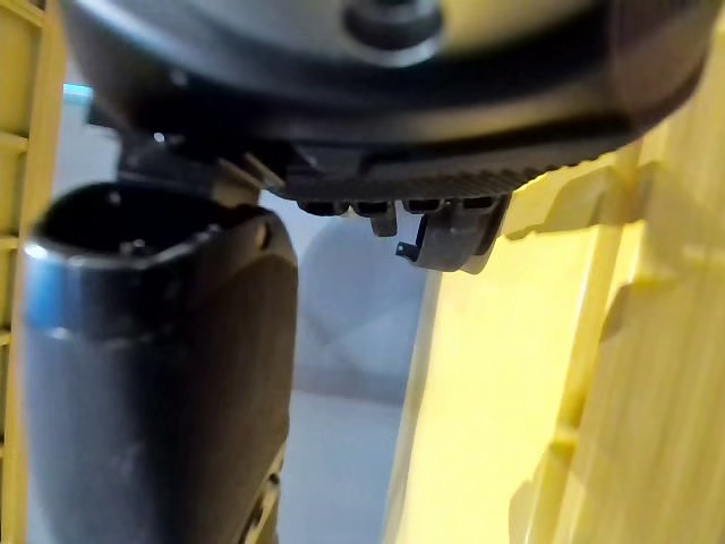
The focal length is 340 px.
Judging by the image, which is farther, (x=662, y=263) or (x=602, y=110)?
(x=662, y=263)

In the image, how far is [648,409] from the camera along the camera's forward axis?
105 mm

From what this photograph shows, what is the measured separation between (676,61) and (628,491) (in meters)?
0.12

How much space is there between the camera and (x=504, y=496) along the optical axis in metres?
0.16

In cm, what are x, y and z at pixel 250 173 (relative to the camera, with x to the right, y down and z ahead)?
(-2.3, -2.1, 6.5)

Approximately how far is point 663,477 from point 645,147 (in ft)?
0.34

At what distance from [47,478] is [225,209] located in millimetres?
46

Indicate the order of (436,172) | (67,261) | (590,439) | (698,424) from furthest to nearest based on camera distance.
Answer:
(590,439) → (698,424) → (436,172) → (67,261)

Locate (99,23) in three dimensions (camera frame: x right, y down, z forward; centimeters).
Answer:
(-3.4, -3.3, 4.1)

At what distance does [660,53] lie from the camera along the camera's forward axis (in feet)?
0.15

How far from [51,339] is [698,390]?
14.2 centimetres

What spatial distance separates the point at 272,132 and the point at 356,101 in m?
0.01

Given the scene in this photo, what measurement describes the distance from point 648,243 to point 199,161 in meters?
0.14

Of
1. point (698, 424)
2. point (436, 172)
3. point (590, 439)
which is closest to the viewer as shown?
point (436, 172)

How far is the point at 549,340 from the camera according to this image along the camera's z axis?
0.11 metres

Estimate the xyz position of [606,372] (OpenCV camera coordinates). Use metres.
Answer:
(0.083, 0.032, 0.121)

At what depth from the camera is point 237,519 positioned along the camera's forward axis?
66 mm

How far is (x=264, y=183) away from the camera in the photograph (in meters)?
0.07

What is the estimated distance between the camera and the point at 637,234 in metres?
0.12

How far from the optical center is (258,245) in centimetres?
6.4

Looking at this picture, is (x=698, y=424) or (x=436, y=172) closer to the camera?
(x=436, y=172)

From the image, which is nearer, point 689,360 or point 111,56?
point 111,56

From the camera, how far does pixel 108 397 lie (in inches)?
1.69
